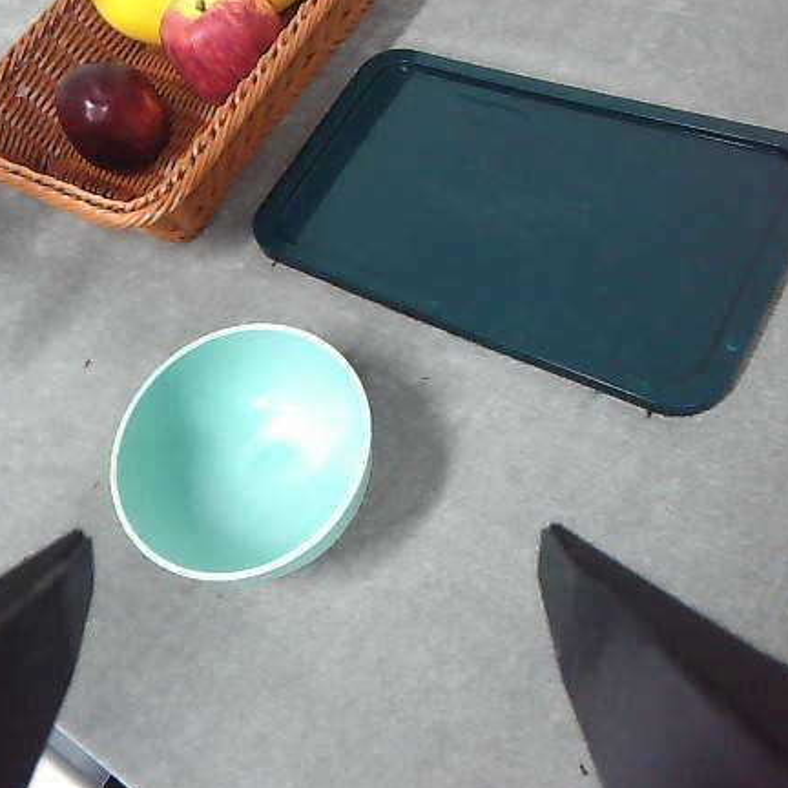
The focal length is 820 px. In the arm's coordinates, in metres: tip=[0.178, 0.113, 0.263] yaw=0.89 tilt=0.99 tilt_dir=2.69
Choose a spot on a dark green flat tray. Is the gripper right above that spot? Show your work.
Dark green flat tray: at (548, 223)
Going straight down, the gripper lands at: (514, 766)
Gap right in the picture ≈ 0.050 m
Gap up in the picture ≈ 0.250 m
Picture right, in the arm's axes = (cos(yaw), sin(yaw)) = (cos(0.89), sin(0.89)) = (0.629, 0.777)
Picture up, in the arm's axes = (-sin(yaw), cos(yaw)) = (-0.777, 0.629)
Move = gap right × picture right + gap up × picture up = 0.050 × (0.629, 0.777) + 0.250 × (-0.777, 0.629) = (-0.163, 0.196) m
New position = tip + move = (0.178, 0.113) + (-0.163, 0.196) = (0.015, 0.309) m
Length of the move = √((-0.163)² + 0.196²) = 0.255 m
Lined up (within 0.02 m)? 0.255 ≥ 0.02, so no
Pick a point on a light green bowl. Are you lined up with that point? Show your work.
Light green bowl: at (243, 451)
Going straight down, the gripper lands at: (514, 766)
Gap right in the picture ≈ -0.116 m
Gap up in the picture ≈ 0.144 m
Picture right, in the arm's axes = (cos(yaw), sin(yaw)) = (cos(0.89), sin(0.89)) = (0.629, 0.777)
Picture up, in the arm's axes = (-sin(yaw), cos(yaw)) = (-0.777, 0.629)
Move = gap right × picture right + gap up × picture up = -0.116 × (0.629, 0.777) + 0.144 × (-0.777, 0.629) = (-0.185, 0.000) m
New position = tip + move = (0.178, 0.113) + (-0.185, 0.000) = (-0.007, 0.113) m
Length of the move = √((-0.185)² + 0.000²) = 0.185 m
Lined up (within 0.02 m)? 0.185 ≥ 0.02, so no
